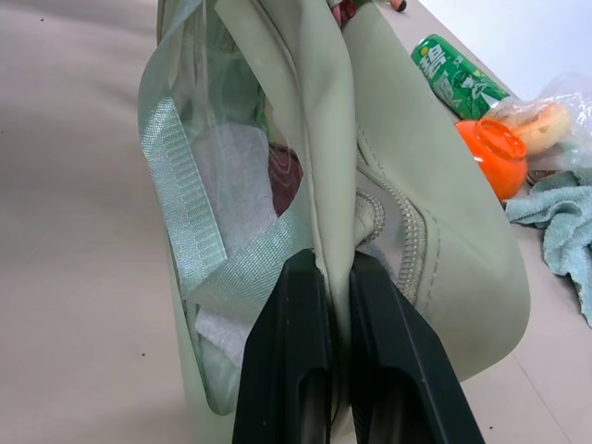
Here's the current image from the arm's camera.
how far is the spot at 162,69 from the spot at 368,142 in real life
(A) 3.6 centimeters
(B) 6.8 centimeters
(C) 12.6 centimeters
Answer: (C)
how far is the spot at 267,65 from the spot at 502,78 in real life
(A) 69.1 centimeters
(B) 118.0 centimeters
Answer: (A)
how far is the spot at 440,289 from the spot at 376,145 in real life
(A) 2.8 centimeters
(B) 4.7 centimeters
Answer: (B)
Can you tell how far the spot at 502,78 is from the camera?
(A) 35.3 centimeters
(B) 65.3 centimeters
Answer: (B)
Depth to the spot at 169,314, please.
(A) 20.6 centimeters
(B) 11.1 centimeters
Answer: (A)
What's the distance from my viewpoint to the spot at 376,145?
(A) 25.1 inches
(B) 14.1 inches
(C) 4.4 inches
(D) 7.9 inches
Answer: (C)
